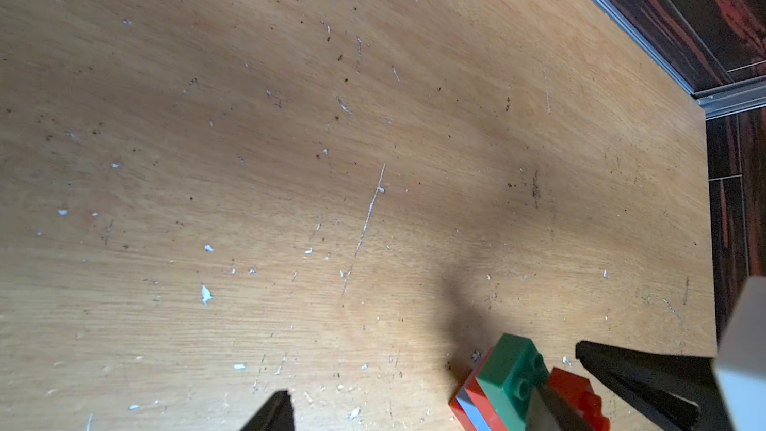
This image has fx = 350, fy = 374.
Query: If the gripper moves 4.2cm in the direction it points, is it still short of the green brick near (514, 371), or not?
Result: Yes
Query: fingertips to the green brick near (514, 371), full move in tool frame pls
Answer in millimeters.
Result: 58mm to the right, 70mm down, 68mm forward
